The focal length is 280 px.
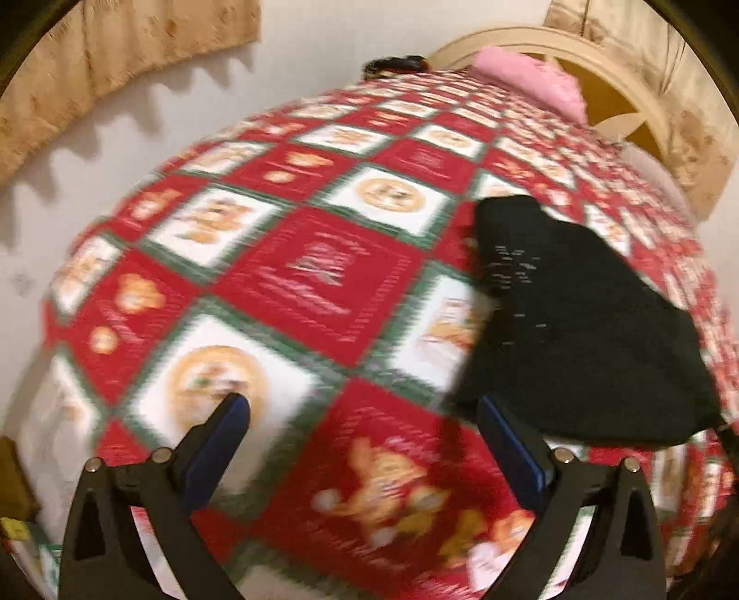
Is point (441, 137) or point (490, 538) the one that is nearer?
point (490, 538)

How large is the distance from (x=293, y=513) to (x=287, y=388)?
5.8cm

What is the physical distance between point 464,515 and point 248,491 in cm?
9.7

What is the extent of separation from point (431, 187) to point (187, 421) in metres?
0.246

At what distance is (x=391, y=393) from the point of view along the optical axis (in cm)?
13.0

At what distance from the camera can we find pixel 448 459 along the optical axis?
114 mm

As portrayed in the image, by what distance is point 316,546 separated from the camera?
3.52 inches

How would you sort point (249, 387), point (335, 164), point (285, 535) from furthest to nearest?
point (335, 164) → point (249, 387) → point (285, 535)

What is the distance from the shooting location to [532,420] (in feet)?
0.370

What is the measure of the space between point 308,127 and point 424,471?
1.166ft

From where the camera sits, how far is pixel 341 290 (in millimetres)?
158

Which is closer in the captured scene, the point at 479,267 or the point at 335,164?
the point at 479,267

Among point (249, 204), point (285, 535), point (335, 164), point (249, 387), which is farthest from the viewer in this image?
point (335, 164)

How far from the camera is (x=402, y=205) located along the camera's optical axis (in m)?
0.205

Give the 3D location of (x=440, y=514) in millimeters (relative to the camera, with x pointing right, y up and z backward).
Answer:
(35, -88, -100)

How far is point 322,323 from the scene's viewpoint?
0.477 ft

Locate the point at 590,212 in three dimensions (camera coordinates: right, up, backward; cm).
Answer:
(30.2, 13.6, -26.4)

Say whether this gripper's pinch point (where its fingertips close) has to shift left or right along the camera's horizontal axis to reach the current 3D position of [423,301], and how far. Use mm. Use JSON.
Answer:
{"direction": "right", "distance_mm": 36}

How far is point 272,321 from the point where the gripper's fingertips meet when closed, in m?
0.058

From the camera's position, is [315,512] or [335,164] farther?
[335,164]

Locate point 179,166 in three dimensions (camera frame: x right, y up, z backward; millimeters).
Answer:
(-196, 161, -228)

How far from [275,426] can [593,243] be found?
0.290 meters

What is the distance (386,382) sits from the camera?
0.434ft

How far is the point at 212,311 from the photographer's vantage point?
0.143 meters

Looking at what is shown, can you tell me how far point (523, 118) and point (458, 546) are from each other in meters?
0.811

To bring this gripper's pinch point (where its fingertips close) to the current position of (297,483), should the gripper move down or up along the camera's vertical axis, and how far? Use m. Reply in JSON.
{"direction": "down", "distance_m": 0.037}

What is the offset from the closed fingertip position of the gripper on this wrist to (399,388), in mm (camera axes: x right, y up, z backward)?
(18, 0, -1)
